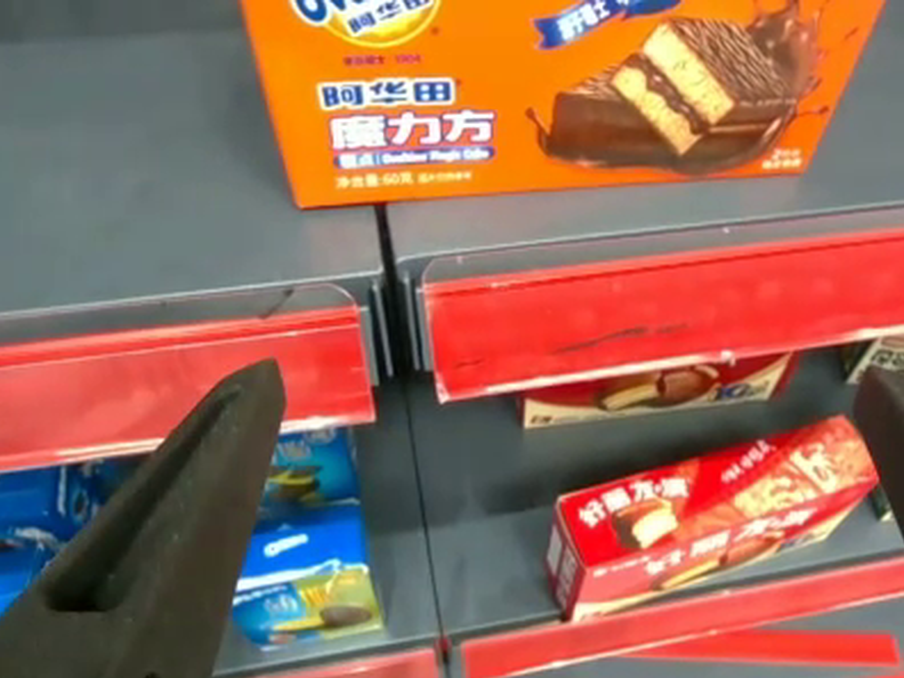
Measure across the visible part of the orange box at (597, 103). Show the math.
Physical size ≈ 18.5 cm
Endpoints: (268, 103), (836, 103)
Apparent size = 836 − 268 = 568 px
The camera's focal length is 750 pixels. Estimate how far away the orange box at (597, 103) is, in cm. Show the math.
Distance from the camera = focal length × physical size / apparent size = 750 × 18.5 / 568 = 24.4 cm
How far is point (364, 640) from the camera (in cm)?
58.0
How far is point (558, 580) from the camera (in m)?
0.584
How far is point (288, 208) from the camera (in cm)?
25.4
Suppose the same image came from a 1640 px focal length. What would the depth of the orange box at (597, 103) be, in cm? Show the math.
Distance from the camera = focal length × physical size / apparent size = 1640 × 18.5 / 568 = 53.4 cm
